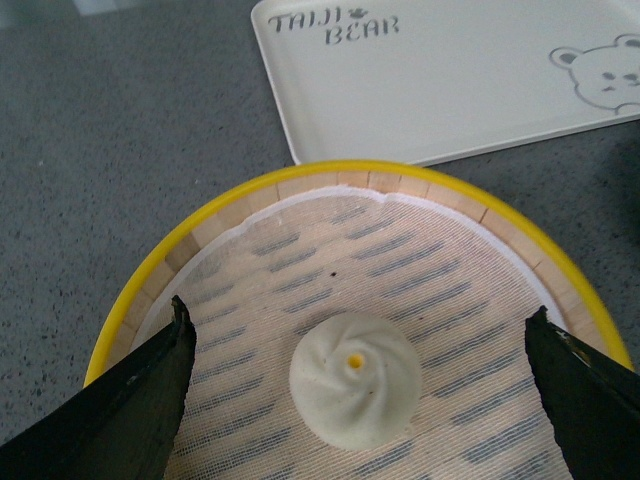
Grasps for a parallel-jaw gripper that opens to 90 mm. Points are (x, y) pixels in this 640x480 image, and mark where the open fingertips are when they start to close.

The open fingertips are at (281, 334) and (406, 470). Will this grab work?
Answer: Yes

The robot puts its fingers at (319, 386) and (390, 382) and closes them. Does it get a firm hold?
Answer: No

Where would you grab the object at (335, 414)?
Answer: [[268, 368], [442, 399]]

